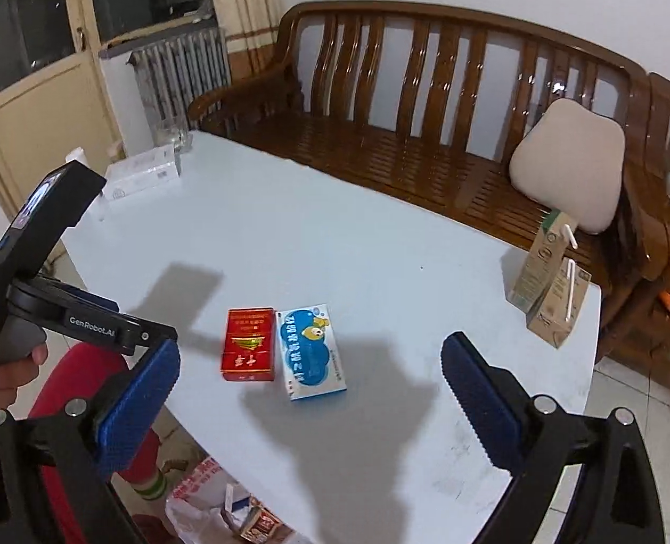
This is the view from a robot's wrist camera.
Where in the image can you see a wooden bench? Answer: x=419, y=145
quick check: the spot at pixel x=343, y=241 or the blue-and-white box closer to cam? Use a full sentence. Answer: Between the spot at pixel x=343, y=241 and the blue-and-white box, the one closer to the camera is the blue-and-white box.
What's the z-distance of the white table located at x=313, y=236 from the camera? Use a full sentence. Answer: The camera is separated from the white table located at x=313, y=236 by 50.6 centimeters.
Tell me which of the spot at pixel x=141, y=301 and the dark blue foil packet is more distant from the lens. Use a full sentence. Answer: I don't see any dark blue foil packet in this image.
